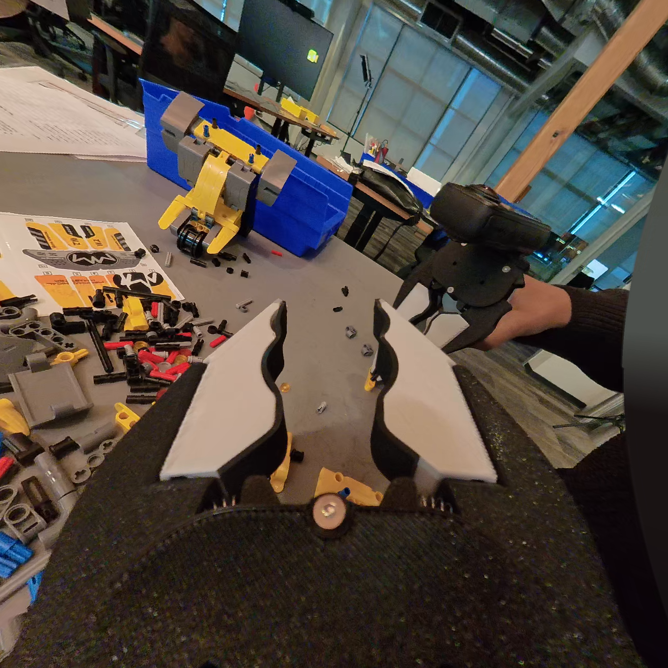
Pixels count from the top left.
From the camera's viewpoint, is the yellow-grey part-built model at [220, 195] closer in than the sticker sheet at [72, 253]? no
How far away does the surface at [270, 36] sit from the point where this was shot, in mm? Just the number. 4528
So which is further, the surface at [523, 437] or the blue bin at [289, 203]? blue bin at [289, 203]
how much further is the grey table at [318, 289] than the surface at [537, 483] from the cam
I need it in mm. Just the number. 336
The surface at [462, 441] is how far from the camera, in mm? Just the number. 69
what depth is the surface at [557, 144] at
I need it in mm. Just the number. 2084
